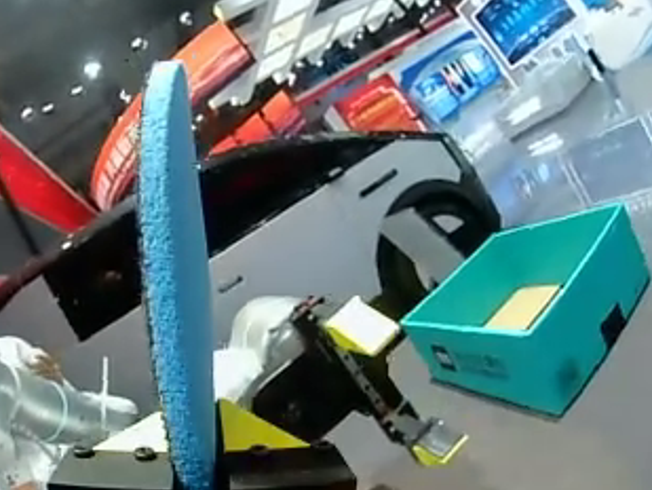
Say whether the insole near [182, 389] is located less than 0.2m from the camera that shot this. Write 1 for yes and 0 for no.
1
Measured from the camera, is the point at [423, 123] farther than the point at [148, 360]? Write 1 for yes and 0 for no.
1
How far away does the point at [159, 201] sit from the point where this was shot? I need it in m.
0.08m
What depth does the camera see the point at [74, 115] at? I need it in m.
6.30m
Give me the depth of the point at [245, 472]. I need it in m.
0.08m
Tell me if the point at [235, 199] is nearer to the camera than 4m. Write 1 for yes and 0 for no.
1
How far from the camera would you say the point at [566, 96] is? I need it in m.
5.91m
